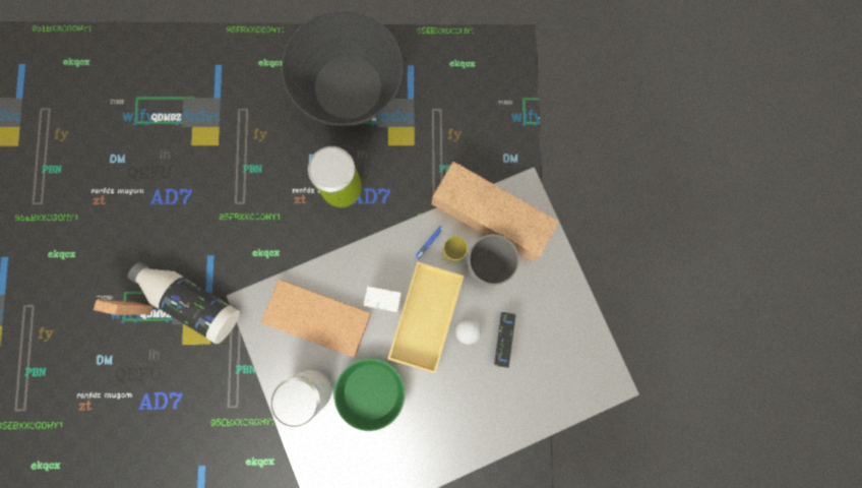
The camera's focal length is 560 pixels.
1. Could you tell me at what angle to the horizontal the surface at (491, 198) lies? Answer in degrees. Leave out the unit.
0
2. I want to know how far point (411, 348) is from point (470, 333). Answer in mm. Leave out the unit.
100
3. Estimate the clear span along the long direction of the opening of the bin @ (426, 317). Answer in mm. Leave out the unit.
149
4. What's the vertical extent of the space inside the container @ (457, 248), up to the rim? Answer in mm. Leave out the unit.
27
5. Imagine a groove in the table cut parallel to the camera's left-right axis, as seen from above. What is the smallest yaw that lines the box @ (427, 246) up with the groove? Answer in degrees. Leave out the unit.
50
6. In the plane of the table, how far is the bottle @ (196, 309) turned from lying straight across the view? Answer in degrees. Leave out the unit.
31
